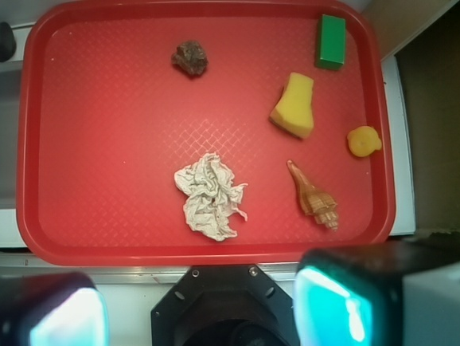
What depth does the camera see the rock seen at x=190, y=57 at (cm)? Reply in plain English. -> Measured from the camera, the rock seen at x=190, y=57 is 28.9 centimetres away.
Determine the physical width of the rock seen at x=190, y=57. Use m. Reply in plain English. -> From the image, the width of the rock seen at x=190, y=57 is estimated at 0.041 metres.
